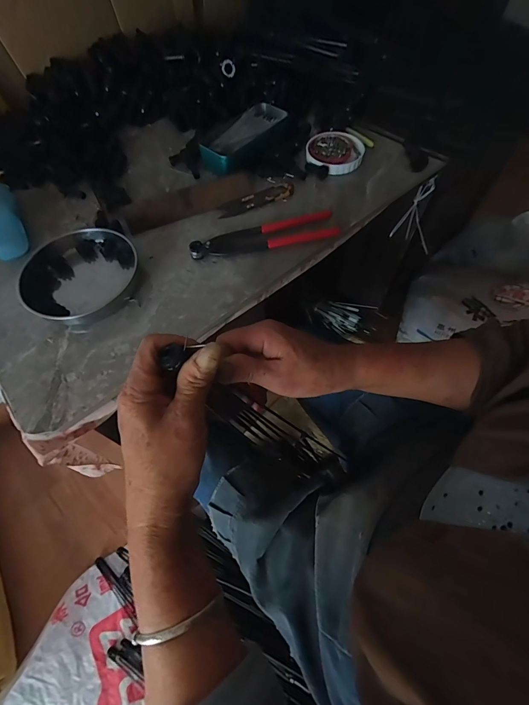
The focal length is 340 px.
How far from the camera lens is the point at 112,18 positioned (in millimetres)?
612

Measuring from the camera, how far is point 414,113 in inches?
23.72

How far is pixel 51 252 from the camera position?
42.7 cm

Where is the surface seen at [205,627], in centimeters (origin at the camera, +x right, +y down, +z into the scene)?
(-3.6, 17.0, 20.7)

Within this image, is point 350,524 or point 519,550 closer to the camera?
point 519,550

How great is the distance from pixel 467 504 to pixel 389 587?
7.5 cm

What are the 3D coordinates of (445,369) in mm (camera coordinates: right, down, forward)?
(164, 16, 305)

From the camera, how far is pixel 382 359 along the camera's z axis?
0.293 m

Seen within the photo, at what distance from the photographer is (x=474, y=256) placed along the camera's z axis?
930 mm

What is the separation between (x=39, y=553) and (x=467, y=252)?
58.82 inches

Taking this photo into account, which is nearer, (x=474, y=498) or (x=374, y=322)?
(x=474, y=498)

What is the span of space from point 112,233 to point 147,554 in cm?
38.4

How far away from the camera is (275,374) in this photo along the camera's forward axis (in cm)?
26.8

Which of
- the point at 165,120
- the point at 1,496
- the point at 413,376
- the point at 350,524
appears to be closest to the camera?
the point at 413,376

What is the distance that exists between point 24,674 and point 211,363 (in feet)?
3.806

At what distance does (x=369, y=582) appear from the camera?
0.755ft

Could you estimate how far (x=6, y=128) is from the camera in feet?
1.951

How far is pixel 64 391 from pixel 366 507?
0.344 m

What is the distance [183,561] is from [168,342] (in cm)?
14.5

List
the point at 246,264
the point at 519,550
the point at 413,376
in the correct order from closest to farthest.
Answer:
the point at 519,550
the point at 413,376
the point at 246,264

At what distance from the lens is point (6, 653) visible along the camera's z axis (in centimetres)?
79.5

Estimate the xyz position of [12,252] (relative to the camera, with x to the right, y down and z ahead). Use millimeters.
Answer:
(-333, -133, 444)
